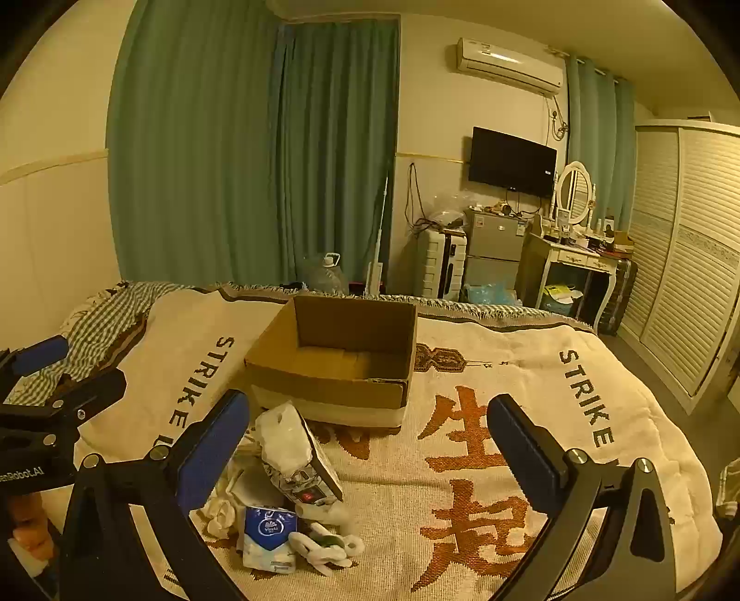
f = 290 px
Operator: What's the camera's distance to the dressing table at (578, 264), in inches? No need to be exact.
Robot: 64
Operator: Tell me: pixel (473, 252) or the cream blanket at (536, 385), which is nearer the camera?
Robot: cream blanket at (536, 385)
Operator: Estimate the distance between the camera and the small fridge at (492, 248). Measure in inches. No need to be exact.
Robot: 68
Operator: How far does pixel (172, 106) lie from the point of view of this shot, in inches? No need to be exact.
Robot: 30
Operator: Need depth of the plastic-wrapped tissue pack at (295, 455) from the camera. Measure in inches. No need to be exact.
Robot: 9
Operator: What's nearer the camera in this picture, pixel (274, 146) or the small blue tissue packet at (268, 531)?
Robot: small blue tissue packet at (268, 531)
